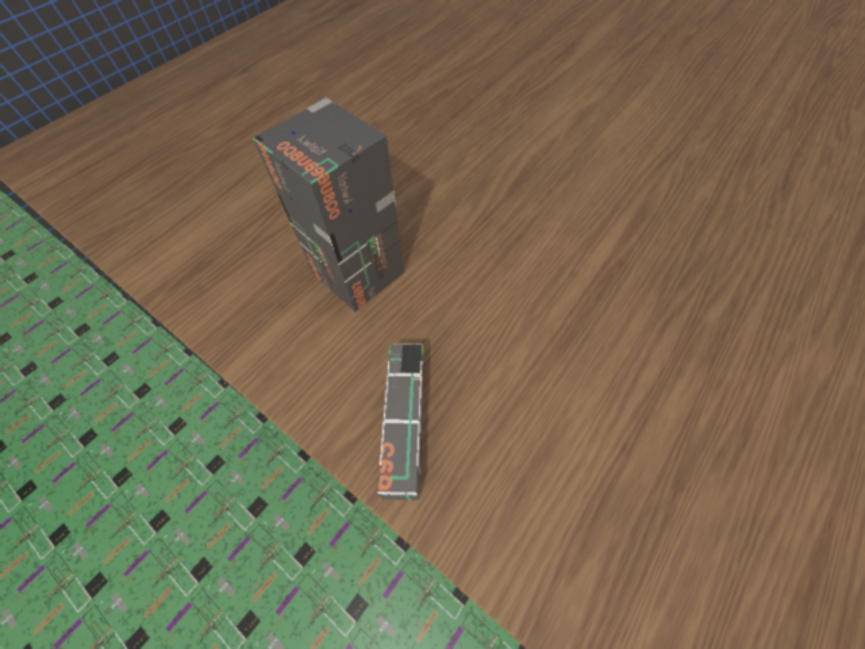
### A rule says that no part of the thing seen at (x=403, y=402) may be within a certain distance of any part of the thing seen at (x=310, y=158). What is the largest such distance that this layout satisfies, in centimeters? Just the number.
6

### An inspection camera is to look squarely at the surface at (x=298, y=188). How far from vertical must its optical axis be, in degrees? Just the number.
90

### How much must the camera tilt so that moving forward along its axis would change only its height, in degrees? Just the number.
30

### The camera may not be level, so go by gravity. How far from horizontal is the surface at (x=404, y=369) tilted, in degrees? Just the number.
0

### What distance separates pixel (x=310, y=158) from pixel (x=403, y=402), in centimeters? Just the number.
18

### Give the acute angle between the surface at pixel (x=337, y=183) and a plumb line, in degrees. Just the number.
0

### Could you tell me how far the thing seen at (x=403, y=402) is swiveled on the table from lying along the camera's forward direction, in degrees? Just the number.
4

